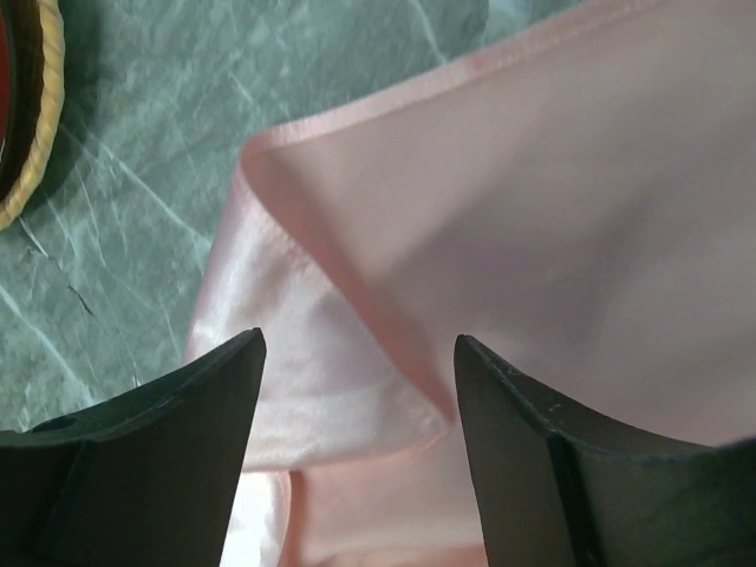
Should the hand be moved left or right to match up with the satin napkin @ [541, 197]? Right
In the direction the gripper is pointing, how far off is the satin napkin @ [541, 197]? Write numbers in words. Two inches
